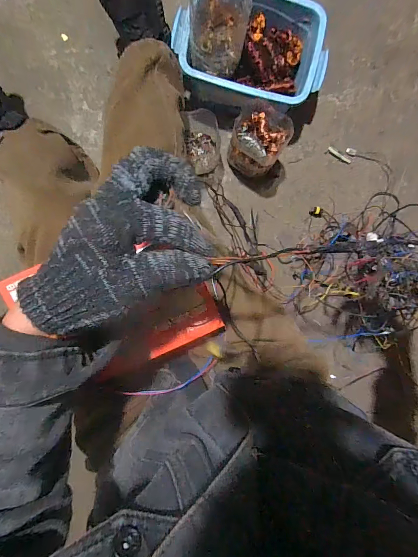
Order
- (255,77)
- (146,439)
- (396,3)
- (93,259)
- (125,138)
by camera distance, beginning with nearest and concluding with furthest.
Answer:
(93,259), (146,439), (125,138), (255,77), (396,3)

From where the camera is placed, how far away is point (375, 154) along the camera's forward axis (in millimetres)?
767

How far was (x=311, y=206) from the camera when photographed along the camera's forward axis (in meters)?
0.777

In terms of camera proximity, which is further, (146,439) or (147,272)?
(146,439)

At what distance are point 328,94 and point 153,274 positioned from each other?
0.774m

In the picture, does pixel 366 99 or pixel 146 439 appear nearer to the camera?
pixel 146 439

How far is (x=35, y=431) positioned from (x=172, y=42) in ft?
2.313

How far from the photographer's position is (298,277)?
0.790 m

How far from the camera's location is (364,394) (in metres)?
0.802

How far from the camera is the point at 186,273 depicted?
8.47 inches

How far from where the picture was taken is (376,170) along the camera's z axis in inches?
30.22

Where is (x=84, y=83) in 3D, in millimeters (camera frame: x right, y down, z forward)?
(-289, -454, 758)

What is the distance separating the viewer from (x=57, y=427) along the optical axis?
25.8cm

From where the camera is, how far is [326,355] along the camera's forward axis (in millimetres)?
810

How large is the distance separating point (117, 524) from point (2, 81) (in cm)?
90.0

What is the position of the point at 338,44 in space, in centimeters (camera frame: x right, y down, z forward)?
(30.7, -55.2, 75.3)

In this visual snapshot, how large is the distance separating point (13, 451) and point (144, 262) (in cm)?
16.6

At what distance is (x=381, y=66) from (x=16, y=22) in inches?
33.50

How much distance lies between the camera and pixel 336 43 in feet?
2.470

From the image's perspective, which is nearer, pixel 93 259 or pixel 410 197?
pixel 93 259

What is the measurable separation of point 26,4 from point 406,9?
34.45 inches

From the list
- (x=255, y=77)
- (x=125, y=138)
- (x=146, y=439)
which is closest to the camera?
(x=146, y=439)

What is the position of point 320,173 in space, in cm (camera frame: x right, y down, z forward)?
(27.3, -25.6, 77.1)
